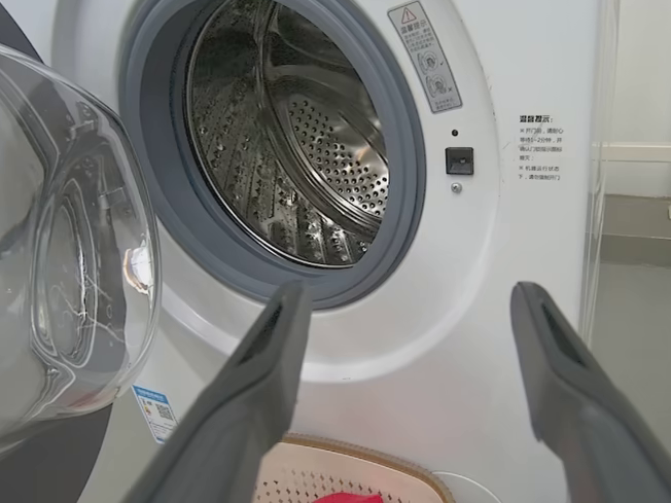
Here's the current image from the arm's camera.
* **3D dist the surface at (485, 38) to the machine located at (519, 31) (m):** 0.022
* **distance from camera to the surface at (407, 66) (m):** 0.363
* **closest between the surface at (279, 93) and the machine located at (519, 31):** machine located at (519, 31)
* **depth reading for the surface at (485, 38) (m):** 0.311
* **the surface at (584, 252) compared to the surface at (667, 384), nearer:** surface at (584, 252)
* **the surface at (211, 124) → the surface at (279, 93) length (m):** 0.159
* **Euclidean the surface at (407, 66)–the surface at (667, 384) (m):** 0.681
